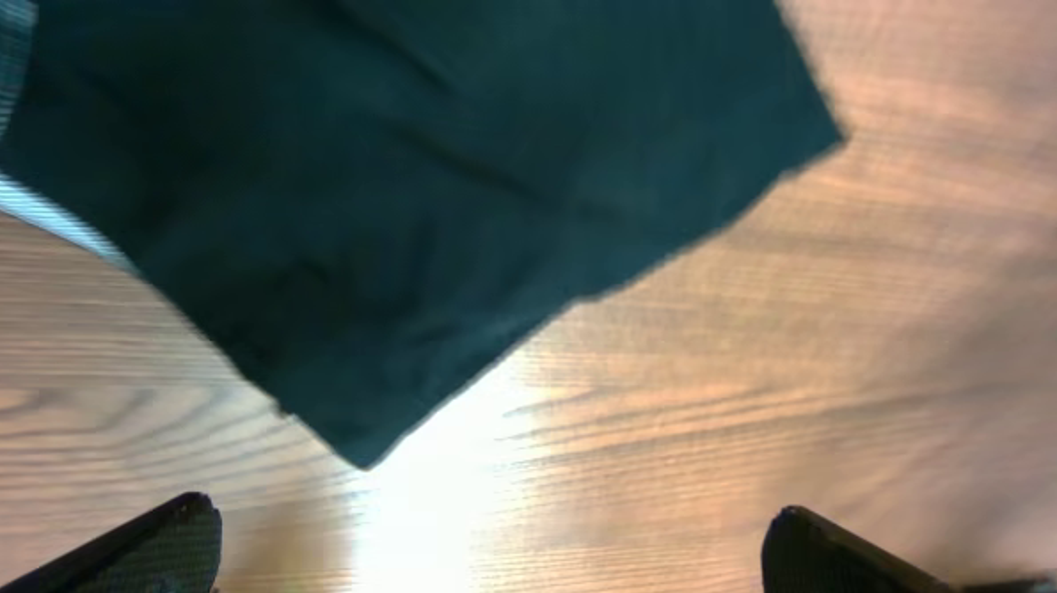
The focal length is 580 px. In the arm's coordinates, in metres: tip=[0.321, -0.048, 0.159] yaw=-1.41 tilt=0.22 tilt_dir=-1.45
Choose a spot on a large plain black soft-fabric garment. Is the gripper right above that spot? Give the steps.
Large plain black soft-fabric garment: at (381, 174)
Spot straight below the gripper: (409, 225)
Gap right in the picture: about -0.010 m
Gap up in the picture: about 0.022 m
Picture right, in the arm's axes = (cos(yaw), sin(yaw)) = (cos(-1.41), sin(-1.41)) = (0.160, -0.987)
Picture up, in the arm's axes = (-sin(yaw), cos(yaw)) = (0.987, 0.160)
Move = gap right * picture right + gap up * picture up = -0.010 * (0.160, -0.987) + 0.022 * (0.987, 0.160) = (0.020, 0.013) m
New position = tip + move = (0.321, -0.048) + (0.020, 0.013) = (0.341, -0.035) m
Distance to move = sqrt(0.020^2 + 0.013^2) = 0.024 m
Lined up (within 0.02 m)? 0.024 >= 0.02, so no
